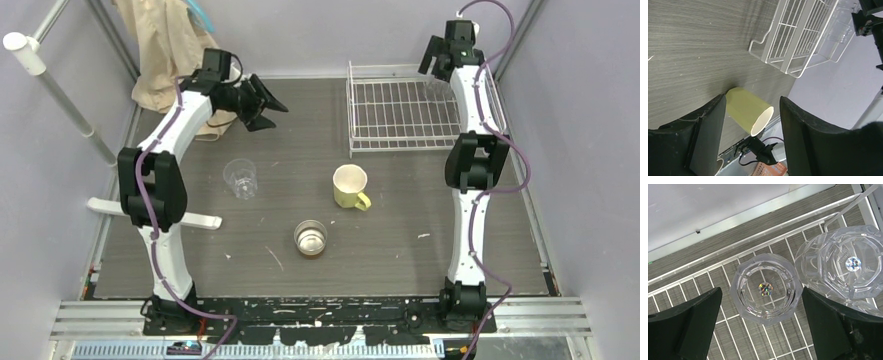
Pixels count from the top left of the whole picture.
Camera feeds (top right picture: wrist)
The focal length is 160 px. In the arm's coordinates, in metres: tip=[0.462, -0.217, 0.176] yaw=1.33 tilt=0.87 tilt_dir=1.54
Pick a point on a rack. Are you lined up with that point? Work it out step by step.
Rack: at (798, 27)
Where the gripper would land if lowered vertically: (670, 43)
Gap right in the picture ≈ 0.190 m
Gap up in the picture ≈ -0.006 m (measured in the arm's xy plane; from this camera angle, the point appears above the landing spot)
Picture right, in the arm's axes = (cos(yaw), sin(yaw)) = (cos(1.33), sin(1.33)) = (0.238, 0.971)
Picture up, in the arm's axes = (-sin(yaw), cos(yaw)) = (-0.971, 0.238)
Move = gap right × picture right + gap up × picture up = 0.190 × (0.238, 0.971) + (-0.006) × (-0.971, 0.238) = (0.051, 0.183) m
Target = tip + move = (0.462, -0.217) + (0.051, 0.183) = (0.513, -0.034) m
Length of the move = √(0.051² + 0.183²) = 0.190 m
Lined up (within 0.02 m)? 0.190 ≥ 0.02, so no
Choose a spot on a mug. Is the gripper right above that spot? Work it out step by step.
Mug: at (748, 111)
Where the gripper would land if lowered vertically: (670, 43)
Gap right in the picture ≈ 0.078 m
Gap up in the picture ≈ -0.166 m
Picture right, in the arm's axes = (cos(yaw), sin(yaw)) = (cos(1.33), sin(1.33)) = (0.238, 0.971)
Picture up, in the arm's axes = (-sin(yaw), cos(yaw)) = (-0.971, 0.238)
Move = gap right × picture right + gap up × picture up = 0.078 × (0.238, 0.971) + (-0.166) × (-0.971, 0.238) = (0.180, 0.036) m
Target = tip + move = (0.462, -0.217) + (0.180, 0.036) = (0.642, -0.181) m
Length of the move = √(0.180² + 0.036²) = 0.184 m
Lined up (within 0.02 m)? 0.184 ≥ 0.02, so no
